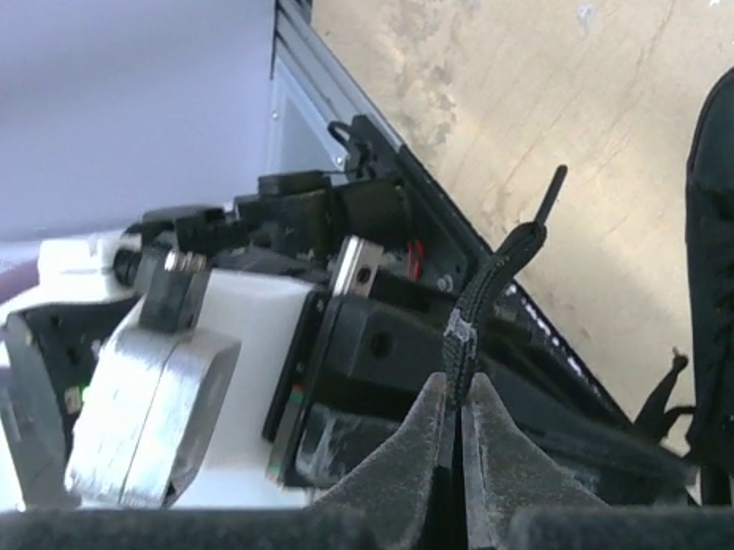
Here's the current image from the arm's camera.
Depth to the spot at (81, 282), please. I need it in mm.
194 millimetres or so.
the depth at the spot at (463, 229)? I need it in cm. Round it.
Close to 52 centimetres.
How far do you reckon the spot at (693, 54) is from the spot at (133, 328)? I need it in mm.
277 millimetres
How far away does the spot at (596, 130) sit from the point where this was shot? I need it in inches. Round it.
About 15 inches.
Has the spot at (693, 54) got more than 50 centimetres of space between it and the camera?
no
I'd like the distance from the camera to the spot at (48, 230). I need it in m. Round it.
Estimated at 0.81 metres.
